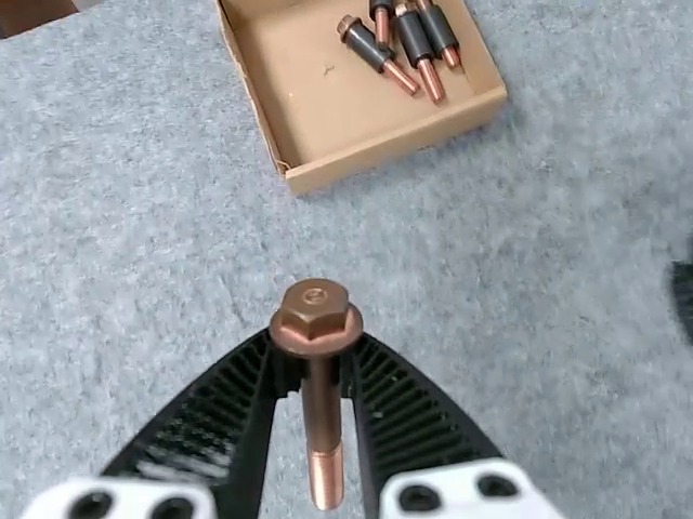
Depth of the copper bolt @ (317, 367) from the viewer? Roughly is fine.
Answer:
Roughly 5 inches.
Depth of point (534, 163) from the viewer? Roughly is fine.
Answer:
Roughly 14 inches.
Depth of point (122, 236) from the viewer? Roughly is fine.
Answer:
Roughly 15 inches.
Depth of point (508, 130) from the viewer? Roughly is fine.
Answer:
Roughly 14 inches.
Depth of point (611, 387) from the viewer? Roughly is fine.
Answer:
Roughly 12 inches.
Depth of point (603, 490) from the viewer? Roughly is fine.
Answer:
Roughly 12 inches.
